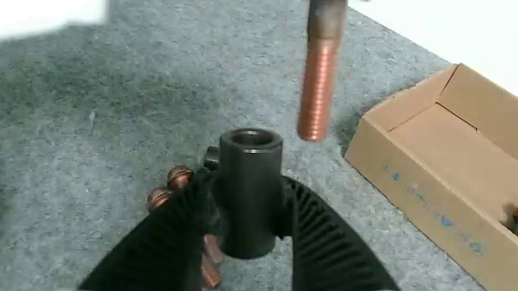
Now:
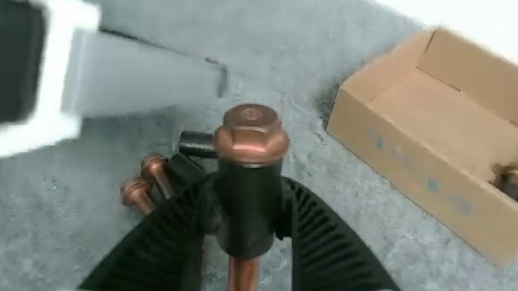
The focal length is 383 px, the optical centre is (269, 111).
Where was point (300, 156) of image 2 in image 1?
[319, 181]
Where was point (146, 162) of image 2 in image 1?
[173, 174]
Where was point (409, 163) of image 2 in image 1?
[424, 197]
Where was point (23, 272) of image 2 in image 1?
[54, 268]
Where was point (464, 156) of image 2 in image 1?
[478, 194]
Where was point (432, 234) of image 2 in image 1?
[442, 269]
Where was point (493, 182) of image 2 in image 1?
[505, 223]
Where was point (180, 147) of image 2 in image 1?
[205, 161]
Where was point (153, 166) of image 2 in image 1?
[179, 178]
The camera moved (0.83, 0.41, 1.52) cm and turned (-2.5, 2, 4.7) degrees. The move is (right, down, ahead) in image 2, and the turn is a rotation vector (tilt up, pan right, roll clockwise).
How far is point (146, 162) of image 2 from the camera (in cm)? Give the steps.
In image 1: (173, 174)
Lens distortion: small
Corrected for the turn = (173, 174) rotated by (2.5, -2, -4.7) degrees = (164, 166)
Shift in x = 164 − 146 = 18 px
Pixels from centre = 164 − 269 = -105 px
Depth = (focal length × move right − pixels from centre × move ahead) ÷ shift = (383 × 0.83 − (-105) × 1.52) ÷ 18 = (317.89 − (-159.6)) ÷ 18 = 477.49 ÷ 18 = 26.5 cm
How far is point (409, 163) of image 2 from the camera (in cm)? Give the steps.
In image 1: (424, 197)
Lens distortion: small
Corrected for the turn = (424, 197) rotated by (2.5, -2, -4.7) degrees = (413, 166)
Shift in x = 413 − 409 = 4 px, too small to triangulate
Depth ≈ 26.2 cm
